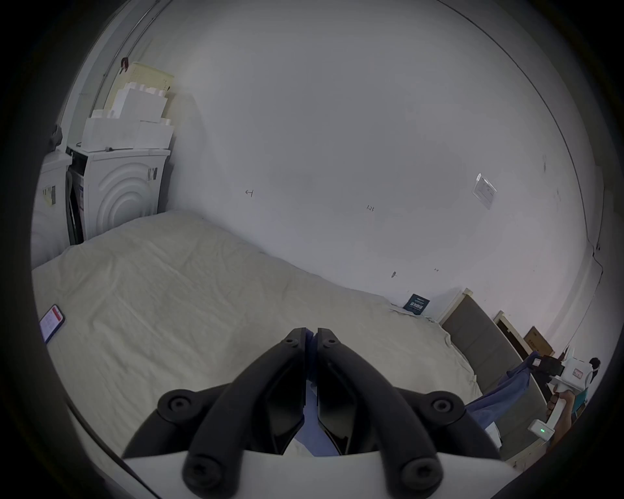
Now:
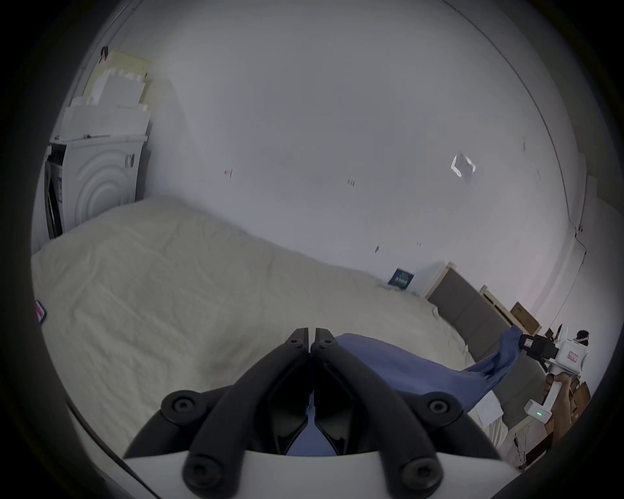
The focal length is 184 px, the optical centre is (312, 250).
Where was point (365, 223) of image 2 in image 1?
[383, 248]
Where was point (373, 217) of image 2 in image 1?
[391, 242]
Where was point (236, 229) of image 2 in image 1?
[255, 249]
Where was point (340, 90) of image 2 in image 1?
[360, 111]
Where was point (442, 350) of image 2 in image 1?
[449, 379]
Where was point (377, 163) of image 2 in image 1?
[397, 188]
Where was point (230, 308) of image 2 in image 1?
[244, 330]
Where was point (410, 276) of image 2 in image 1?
[426, 301]
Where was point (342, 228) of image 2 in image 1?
[360, 252]
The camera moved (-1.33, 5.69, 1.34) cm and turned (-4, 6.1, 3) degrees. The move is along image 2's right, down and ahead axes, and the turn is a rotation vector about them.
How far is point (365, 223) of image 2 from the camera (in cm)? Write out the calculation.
Match in image 1: (383, 248)
Lens distortion: small
With the camera's turn undone = (383, 248) rotated by (4, -6.1, -3) degrees = (361, 232)
Parallax in y = 232 - 223 = 9 px, too small to triangulate
Depth by eye ≈ 104.6 cm
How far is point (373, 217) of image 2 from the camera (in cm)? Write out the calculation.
Match in image 1: (391, 242)
Lens distortion: small
With the camera's turn undone = (391, 242) rotated by (4, -6.1, -3) degrees = (368, 226)
Parallax in y = 226 - 217 = 9 px, too small to triangulate
Depth by eye ≈ 103.4 cm
